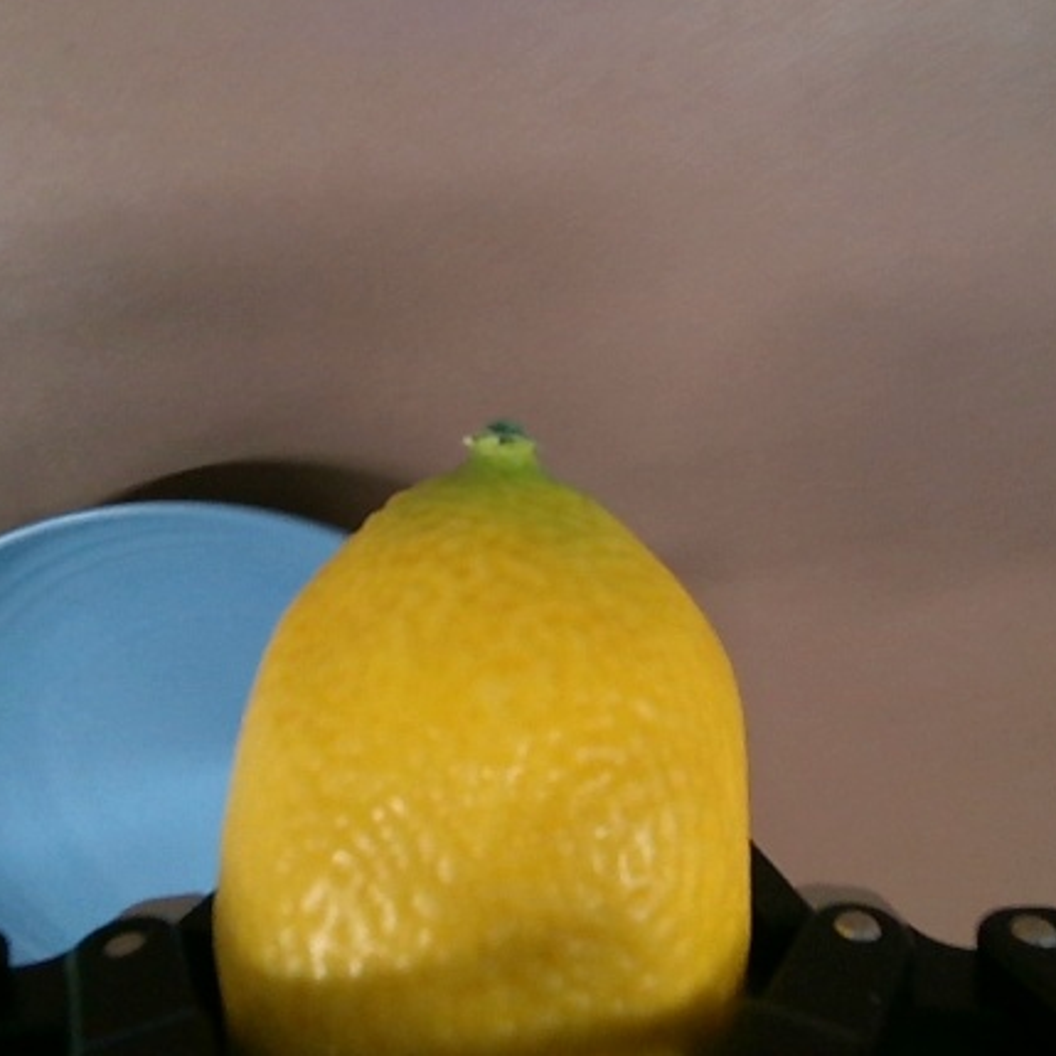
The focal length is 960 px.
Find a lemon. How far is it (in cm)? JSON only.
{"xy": [486, 840], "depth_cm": 9.0}
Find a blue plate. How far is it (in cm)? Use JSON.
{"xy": [30, 737], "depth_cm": 26.0}
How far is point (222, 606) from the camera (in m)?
0.246
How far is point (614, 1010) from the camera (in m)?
0.089
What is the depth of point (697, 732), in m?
0.102
